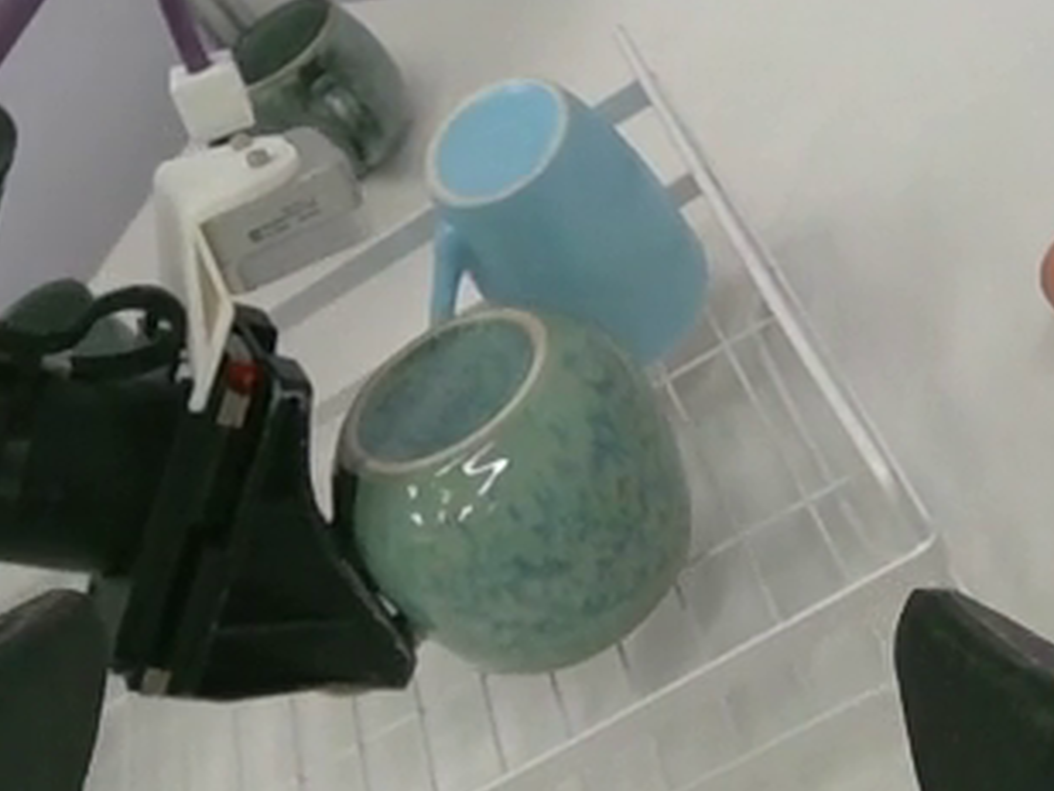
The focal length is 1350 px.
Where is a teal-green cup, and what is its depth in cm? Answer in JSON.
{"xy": [511, 491], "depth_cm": 37.4}
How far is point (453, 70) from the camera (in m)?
0.825
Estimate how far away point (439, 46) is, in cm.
85.0
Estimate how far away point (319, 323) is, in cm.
73.1
